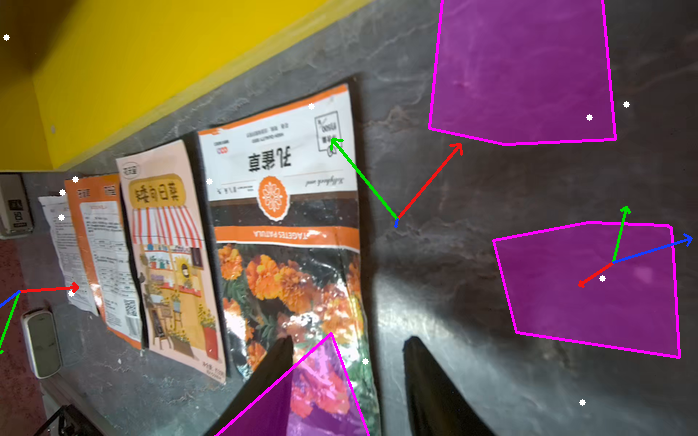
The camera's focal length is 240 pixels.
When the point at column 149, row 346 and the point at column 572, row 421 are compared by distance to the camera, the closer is the point at column 572, row 421.
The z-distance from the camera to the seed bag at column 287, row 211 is 137 millimetres.
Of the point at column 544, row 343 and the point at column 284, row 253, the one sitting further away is the point at column 284, row 253.
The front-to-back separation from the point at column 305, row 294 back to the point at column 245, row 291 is 25 millimetres.
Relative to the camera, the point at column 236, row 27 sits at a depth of 128 millimetres.
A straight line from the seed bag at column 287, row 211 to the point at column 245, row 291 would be 67 millimetres long.
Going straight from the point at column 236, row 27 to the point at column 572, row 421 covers 218 millimetres.
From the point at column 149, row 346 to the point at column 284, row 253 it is 221 millimetres.
